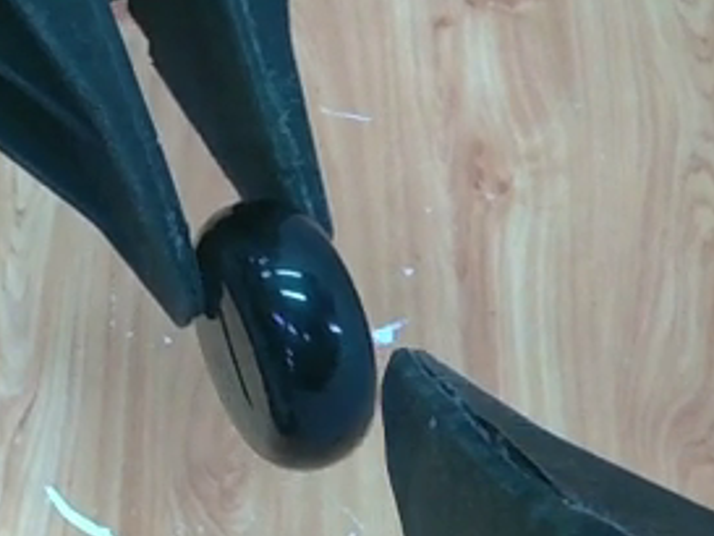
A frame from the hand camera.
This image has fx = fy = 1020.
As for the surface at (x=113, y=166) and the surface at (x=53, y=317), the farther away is the surface at (x=53, y=317).
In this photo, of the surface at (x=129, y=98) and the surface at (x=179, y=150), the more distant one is the surface at (x=179, y=150).
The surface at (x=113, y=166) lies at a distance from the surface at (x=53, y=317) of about 21.4 cm.
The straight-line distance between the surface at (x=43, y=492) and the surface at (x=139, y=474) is 3.6 cm.
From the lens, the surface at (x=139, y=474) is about 36.6 cm away.
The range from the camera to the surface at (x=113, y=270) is 38.3 cm.
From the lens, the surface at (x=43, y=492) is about 35.4 cm away.
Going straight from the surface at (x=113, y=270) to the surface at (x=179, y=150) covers 5.8 cm.
